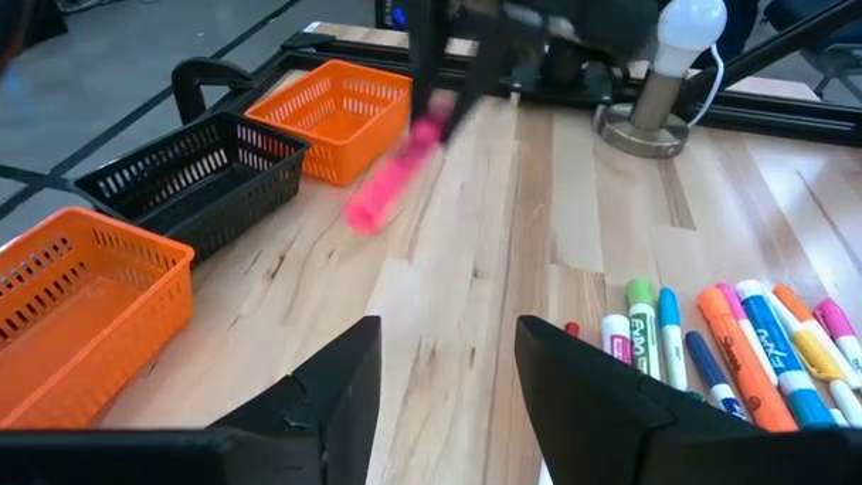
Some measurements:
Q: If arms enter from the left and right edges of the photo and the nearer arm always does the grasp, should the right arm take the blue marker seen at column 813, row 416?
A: yes
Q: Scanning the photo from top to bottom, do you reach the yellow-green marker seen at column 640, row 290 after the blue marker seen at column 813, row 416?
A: no
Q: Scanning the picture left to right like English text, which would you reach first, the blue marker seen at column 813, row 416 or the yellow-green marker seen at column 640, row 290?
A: the yellow-green marker
